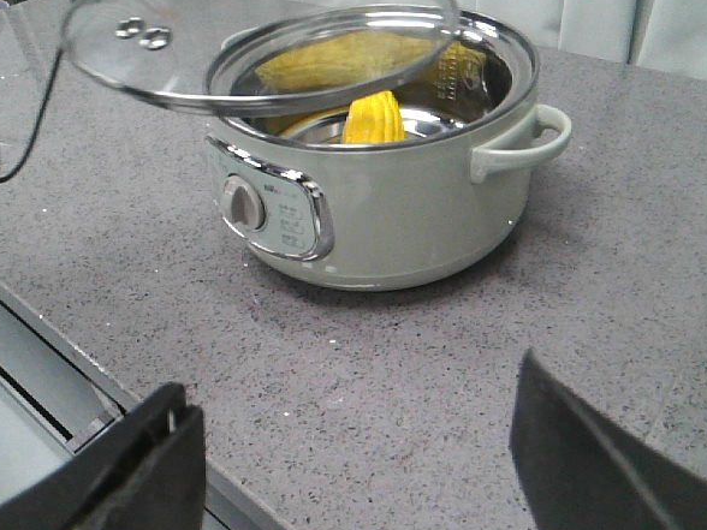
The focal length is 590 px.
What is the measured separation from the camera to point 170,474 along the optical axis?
98 mm

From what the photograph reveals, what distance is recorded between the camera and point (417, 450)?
347 mm

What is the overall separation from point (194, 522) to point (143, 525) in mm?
23

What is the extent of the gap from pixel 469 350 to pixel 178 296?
0.22 m

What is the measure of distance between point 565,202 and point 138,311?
0.36 metres

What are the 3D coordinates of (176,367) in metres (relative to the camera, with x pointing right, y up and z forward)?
(-0.121, -0.070, 0.405)

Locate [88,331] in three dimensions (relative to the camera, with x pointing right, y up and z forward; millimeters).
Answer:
(-195, -49, 435)

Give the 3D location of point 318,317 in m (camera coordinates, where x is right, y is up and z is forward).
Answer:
(-0.026, -0.038, 0.429)

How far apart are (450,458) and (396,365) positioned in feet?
0.24

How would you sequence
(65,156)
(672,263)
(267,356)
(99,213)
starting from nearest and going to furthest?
1. (267,356)
2. (672,263)
3. (99,213)
4. (65,156)

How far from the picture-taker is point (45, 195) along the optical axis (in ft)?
1.88

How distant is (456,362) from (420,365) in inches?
0.94

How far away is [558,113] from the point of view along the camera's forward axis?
0.38 m

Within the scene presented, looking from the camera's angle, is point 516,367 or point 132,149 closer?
point 516,367

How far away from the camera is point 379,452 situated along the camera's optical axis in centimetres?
34.8

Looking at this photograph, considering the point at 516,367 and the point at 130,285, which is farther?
the point at 130,285

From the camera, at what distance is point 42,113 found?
702 millimetres

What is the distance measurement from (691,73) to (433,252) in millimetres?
464

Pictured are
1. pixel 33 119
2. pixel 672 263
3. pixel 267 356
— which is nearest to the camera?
pixel 267 356

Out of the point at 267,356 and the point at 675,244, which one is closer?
the point at 267,356

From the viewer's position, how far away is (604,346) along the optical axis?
395 millimetres

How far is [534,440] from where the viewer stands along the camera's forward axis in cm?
10.5

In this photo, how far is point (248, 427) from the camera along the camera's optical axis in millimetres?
365
